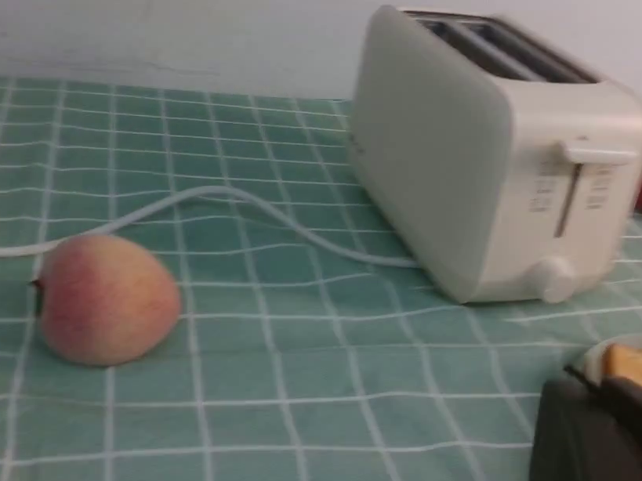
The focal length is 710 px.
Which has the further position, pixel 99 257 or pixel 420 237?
pixel 420 237

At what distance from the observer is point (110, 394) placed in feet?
1.237

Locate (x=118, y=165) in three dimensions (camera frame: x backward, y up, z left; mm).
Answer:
(-588, 62, 168)

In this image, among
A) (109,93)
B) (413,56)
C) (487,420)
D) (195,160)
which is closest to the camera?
(487,420)

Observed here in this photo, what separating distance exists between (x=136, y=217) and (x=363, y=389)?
0.216 metres

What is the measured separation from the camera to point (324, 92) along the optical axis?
82.0 cm

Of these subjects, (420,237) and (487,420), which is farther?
(420,237)

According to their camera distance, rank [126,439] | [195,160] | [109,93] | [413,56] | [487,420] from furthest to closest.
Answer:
[109,93] → [195,160] → [413,56] → [487,420] → [126,439]

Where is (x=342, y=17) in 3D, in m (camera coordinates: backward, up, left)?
(-0.778, 0.244, -0.024)

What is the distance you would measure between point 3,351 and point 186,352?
10.0 centimetres

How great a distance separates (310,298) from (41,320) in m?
0.174

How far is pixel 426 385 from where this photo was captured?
0.423 m

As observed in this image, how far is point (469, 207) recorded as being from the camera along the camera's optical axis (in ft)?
1.485

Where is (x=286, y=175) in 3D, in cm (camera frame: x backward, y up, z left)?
(-62.6, 5.8, 3.1)

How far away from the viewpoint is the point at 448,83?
0.467 meters

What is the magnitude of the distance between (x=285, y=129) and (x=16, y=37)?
0.956 ft

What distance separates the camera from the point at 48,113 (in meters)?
0.656

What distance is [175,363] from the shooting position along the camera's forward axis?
1.327 ft

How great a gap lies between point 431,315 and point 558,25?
0.506 m

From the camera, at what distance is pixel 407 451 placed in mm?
379

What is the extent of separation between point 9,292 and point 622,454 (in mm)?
411

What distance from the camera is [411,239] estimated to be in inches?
20.68

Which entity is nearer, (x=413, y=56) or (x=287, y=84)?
(x=413, y=56)
